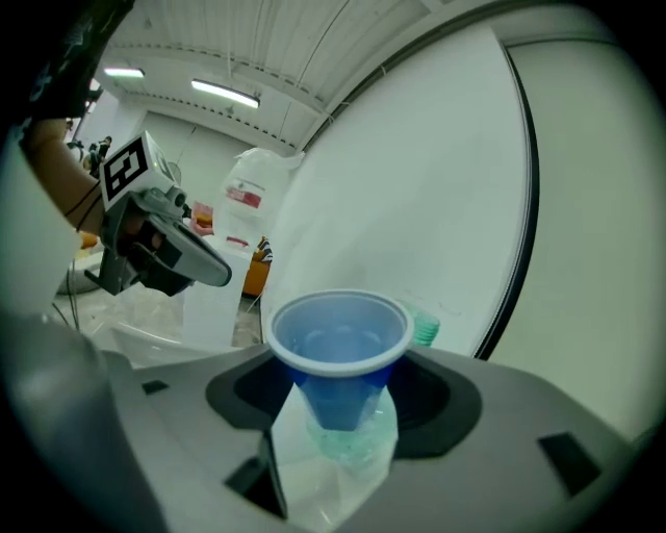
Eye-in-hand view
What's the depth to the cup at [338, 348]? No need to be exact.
about 5 inches
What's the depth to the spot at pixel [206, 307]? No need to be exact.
about 25 inches
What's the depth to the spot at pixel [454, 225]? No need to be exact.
about 10 inches
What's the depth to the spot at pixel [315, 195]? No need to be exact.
about 43 inches
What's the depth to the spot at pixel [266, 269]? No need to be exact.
about 69 inches
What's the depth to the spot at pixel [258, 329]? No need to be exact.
about 55 inches
